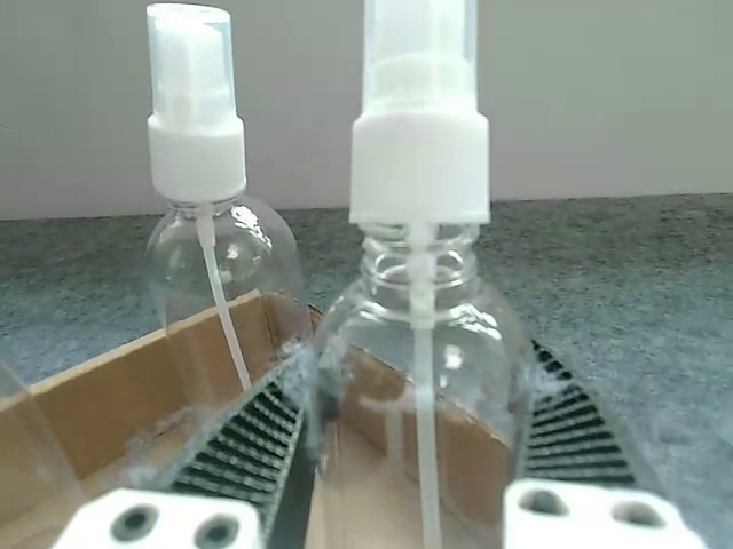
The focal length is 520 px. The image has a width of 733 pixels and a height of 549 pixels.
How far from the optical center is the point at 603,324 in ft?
0.776

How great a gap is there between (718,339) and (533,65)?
0.640 ft

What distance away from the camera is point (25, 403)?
166 millimetres

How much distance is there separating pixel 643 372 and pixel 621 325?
3.2 centimetres

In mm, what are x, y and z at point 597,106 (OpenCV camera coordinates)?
(148, -107, 333)

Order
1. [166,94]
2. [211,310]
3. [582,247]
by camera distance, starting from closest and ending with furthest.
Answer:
[166,94] → [211,310] → [582,247]

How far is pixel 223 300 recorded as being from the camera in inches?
5.42

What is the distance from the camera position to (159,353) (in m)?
0.189

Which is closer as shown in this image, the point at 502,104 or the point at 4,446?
the point at 4,446

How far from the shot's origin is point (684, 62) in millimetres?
314

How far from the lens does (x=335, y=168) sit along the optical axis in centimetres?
37.1

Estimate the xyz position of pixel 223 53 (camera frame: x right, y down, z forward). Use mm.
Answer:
(-32, -49, 116)

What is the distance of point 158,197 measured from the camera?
401 mm

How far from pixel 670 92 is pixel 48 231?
44.9cm

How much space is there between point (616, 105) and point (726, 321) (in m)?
0.164

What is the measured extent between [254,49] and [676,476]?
0.323 meters

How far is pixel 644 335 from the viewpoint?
228 mm

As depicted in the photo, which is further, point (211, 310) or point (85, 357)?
point (85, 357)

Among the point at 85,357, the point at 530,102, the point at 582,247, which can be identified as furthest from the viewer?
the point at 530,102

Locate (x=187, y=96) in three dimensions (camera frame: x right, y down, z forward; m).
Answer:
(-0.039, -0.039, 0.114)

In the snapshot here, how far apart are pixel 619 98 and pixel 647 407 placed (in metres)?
0.218

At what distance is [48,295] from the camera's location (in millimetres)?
311

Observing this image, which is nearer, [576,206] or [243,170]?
[243,170]
